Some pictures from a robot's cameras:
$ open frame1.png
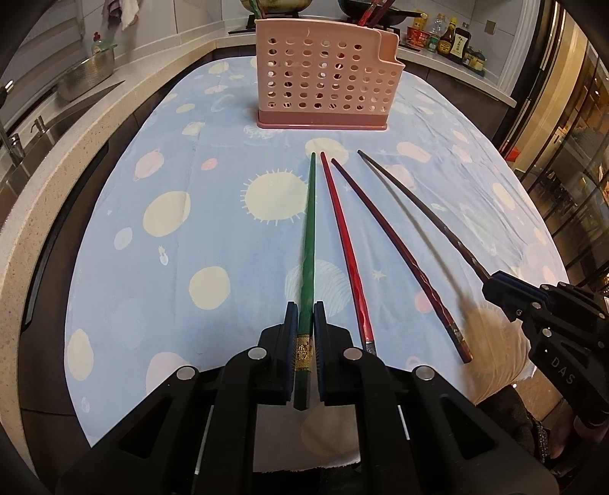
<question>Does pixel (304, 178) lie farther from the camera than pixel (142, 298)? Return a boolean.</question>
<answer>True</answer>
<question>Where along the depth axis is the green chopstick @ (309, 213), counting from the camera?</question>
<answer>Maybe 20.2 cm.</answer>
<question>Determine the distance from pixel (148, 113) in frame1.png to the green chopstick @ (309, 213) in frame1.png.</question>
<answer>About 41.7 cm apart.</answer>
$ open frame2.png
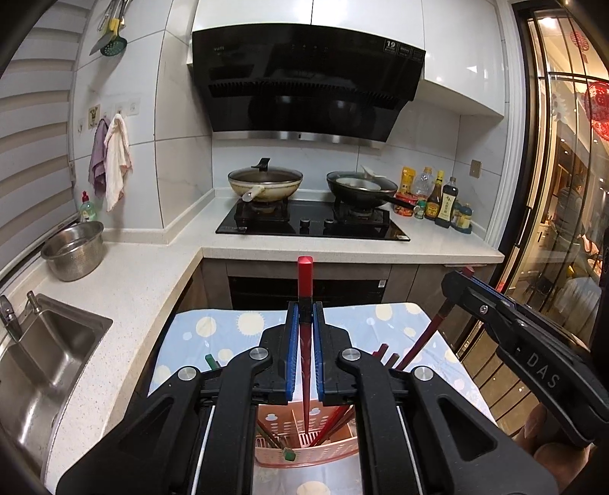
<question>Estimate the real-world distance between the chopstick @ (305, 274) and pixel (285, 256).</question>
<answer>The distance is about 65.0 cm.</answer>
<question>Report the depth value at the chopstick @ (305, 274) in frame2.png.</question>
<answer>The camera is 11.0 cm from the chopstick @ (305, 274) in frame2.png.</answer>
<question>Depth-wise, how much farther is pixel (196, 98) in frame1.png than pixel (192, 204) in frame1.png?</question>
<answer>It's 12.2 cm deeper.</answer>
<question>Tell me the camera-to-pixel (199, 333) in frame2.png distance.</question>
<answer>47.2 cm from the camera.</answer>
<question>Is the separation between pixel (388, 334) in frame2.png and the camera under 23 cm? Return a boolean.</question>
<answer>False</answer>
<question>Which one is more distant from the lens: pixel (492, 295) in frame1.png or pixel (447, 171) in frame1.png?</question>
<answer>Farther: pixel (447, 171) in frame1.png</answer>
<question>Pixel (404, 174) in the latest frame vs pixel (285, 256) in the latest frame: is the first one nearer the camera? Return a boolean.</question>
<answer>False</answer>
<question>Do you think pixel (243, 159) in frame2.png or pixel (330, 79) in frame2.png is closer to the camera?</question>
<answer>pixel (330, 79) in frame2.png</answer>
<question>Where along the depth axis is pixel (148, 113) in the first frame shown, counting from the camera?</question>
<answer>Approximately 33.2 cm.</answer>
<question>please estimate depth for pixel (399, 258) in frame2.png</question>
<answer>Close to 78.7 cm.</answer>
